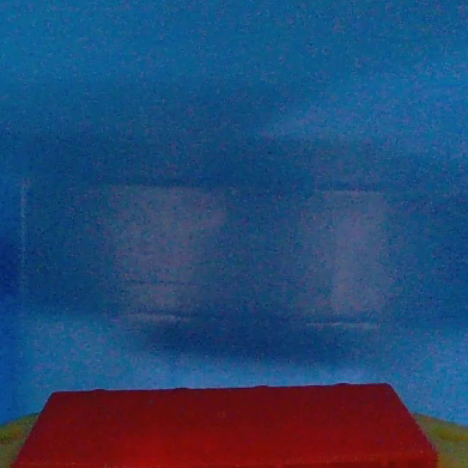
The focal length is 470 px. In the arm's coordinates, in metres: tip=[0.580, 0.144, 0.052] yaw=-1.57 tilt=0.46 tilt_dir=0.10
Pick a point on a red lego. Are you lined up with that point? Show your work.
Red lego: pixel (225, 456)
Spot straight below the gripper: (225, 437)
Gap right in the image ≈ 0.001 m
Gap up in the image ≈ 0.006 m (measured in the arm's xy plane; from this camera angle, the point appears below the landing spot)
Image right, in the arm's axes = (cos(yaw), sin(yaw)) = (cos(-1.57), sin(-1.57)) = (0.001, -1.000)
Image up, in the arm's axes = (-sin(yaw), cos(yaw)) = (1.000, 0.001)
Move = gap right × image right + gap up × image up = 0.001 × (0.001, -1.000) + 0.006 × (1.000, 0.001) = (0.006, -0.001) m
New position = tip + move = (0.580, 0.144) + (0.006, -0.001) = (0.586, 0.143) m
Length of the move = √(0.006² + (-0.001)²) = 0.006 m
Lined up (within 0.02 m)? 0.006 < 0.02, so yes
